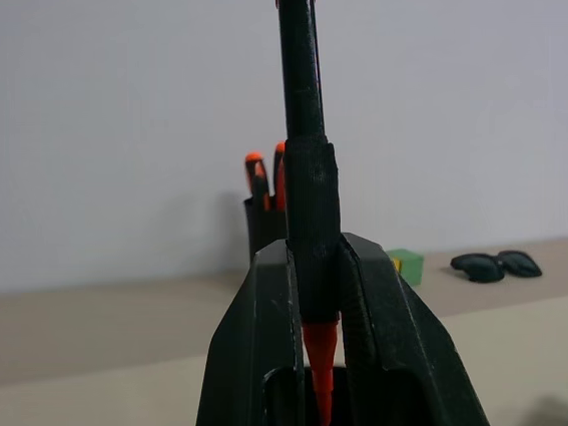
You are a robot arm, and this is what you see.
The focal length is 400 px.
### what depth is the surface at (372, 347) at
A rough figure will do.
0.06 metres

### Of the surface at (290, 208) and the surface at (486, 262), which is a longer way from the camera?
The surface at (486, 262)

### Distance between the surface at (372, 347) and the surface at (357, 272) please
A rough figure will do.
0.02 metres

